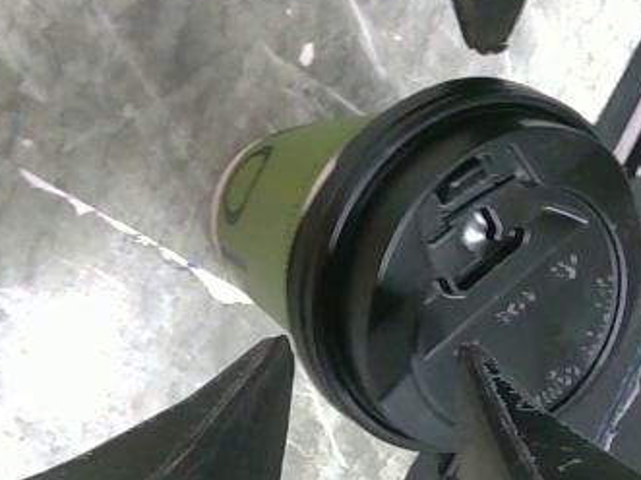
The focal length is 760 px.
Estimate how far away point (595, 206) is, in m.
0.170
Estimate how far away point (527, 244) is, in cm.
16.3
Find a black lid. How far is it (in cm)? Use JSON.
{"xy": [471, 221], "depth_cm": 15.5}
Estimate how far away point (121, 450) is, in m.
0.091
